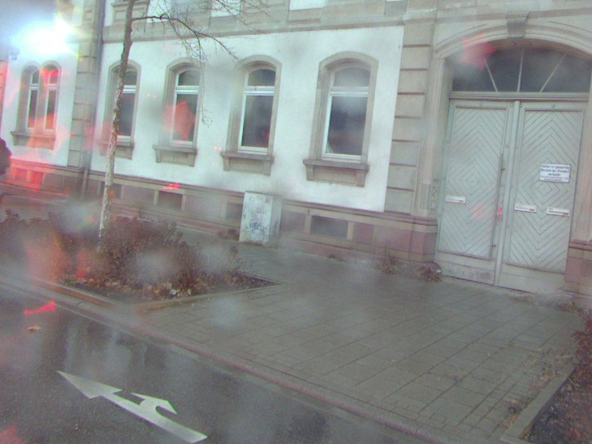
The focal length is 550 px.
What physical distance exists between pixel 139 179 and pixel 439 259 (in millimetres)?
8317

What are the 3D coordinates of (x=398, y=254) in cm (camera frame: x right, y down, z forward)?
(187, 58, 986)

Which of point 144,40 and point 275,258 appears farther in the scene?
point 144,40

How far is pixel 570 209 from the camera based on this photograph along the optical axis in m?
8.50

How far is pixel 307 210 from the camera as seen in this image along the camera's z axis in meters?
11.3

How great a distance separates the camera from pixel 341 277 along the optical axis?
8.74 m

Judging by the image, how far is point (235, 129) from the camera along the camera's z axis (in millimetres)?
12678

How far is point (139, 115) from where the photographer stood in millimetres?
14772

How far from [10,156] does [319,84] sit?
886 cm

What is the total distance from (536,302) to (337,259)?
3.91 m

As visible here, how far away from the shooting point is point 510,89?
9165 millimetres

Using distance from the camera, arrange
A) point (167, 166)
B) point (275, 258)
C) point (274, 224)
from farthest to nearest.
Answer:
point (167, 166), point (274, 224), point (275, 258)

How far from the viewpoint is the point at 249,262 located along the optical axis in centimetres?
951

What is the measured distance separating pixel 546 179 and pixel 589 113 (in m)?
1.22

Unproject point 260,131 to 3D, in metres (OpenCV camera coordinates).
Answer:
(-0.78, -1.97, 12.51)

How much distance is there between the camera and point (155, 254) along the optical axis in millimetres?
7722

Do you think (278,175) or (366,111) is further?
(278,175)

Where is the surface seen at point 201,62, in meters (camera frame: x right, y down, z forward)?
(-2.21, -3.66, 13.32)

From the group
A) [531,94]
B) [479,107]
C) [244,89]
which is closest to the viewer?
[531,94]

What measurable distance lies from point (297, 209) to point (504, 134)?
173 inches

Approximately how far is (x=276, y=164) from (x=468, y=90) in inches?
170

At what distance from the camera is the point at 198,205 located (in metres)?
13.2

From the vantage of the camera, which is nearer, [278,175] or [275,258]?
[275,258]
